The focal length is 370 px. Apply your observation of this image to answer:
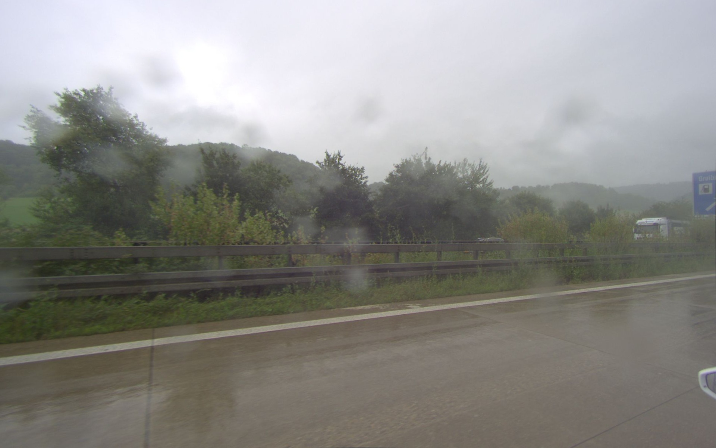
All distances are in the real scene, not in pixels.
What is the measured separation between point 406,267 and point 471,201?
36.4 m

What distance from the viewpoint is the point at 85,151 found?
83.0 ft

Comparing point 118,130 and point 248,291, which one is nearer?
point 248,291

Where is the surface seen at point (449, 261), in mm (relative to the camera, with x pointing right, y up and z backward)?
(2216, -826, -9126)

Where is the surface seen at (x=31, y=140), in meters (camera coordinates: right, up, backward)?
(-23.50, 5.87, -26.20)

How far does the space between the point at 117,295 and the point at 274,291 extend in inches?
97.9

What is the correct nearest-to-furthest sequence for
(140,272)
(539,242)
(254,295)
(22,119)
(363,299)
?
(140,272) < (254,295) < (363,299) < (539,242) < (22,119)

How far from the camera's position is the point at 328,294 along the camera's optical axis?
286 inches

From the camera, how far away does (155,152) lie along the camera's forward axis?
28.0 m

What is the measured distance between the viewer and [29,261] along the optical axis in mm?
5351

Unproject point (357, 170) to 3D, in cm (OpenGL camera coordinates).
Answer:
(-29, 506, -3464)

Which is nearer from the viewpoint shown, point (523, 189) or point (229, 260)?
point (229, 260)

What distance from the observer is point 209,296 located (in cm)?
651

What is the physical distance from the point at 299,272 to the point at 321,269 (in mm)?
436

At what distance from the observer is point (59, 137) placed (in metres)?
24.4

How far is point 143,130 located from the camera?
93.6 ft

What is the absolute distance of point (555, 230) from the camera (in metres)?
14.1

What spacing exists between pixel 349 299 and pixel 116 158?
87.7 ft

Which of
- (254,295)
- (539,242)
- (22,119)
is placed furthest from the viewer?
(22,119)

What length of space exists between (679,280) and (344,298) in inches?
977

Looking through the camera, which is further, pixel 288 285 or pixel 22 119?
pixel 22 119

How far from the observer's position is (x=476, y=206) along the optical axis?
42.4 m

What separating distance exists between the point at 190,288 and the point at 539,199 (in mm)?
50422
